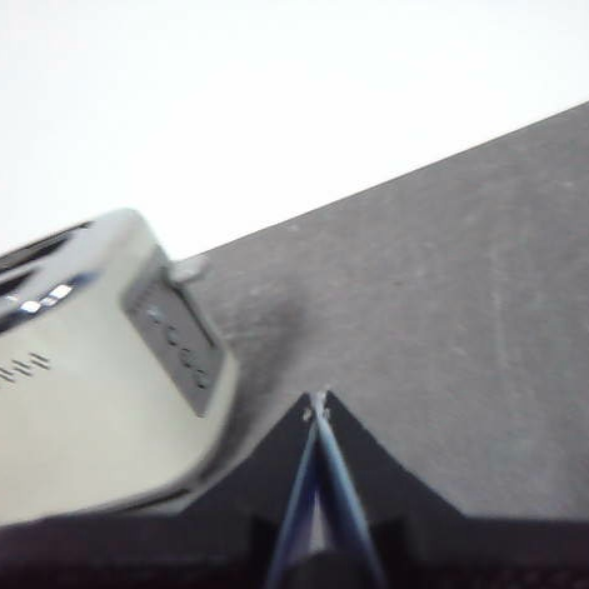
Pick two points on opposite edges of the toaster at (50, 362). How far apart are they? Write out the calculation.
Actual span ≈ 20.6 cm
Endpoints: (7, 254), (108, 506)
Apparent span = sqrt((108 - 7)^2 + (506 - 254)^2) = 271 px
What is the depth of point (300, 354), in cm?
50.4
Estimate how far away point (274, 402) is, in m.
0.460
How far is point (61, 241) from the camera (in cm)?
42.1
